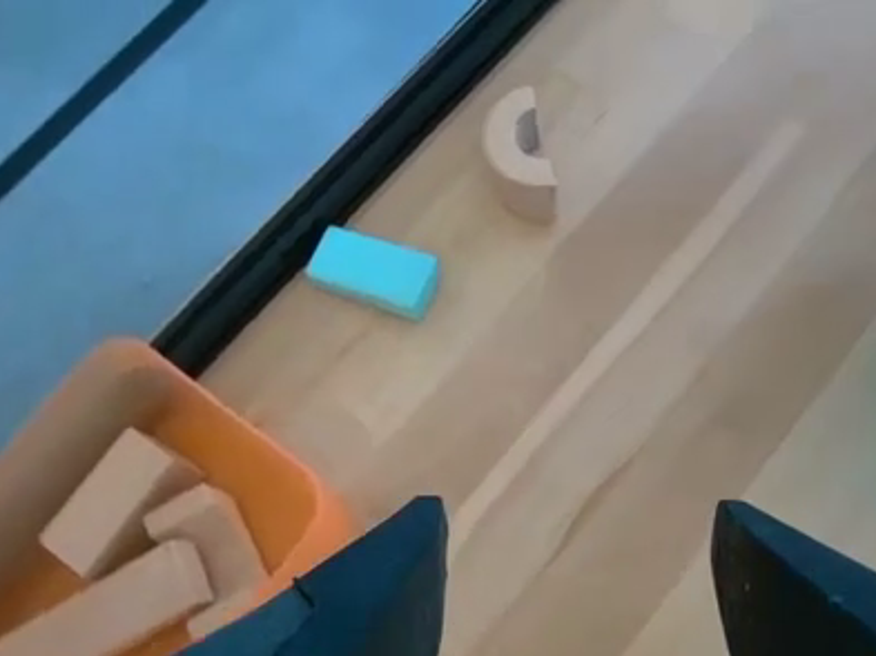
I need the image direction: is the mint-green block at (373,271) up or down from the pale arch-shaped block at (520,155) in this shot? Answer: down
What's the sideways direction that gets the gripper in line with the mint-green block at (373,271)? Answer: left
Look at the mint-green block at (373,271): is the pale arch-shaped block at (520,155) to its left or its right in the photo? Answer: right
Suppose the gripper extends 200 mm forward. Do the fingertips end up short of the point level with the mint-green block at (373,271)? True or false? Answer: true
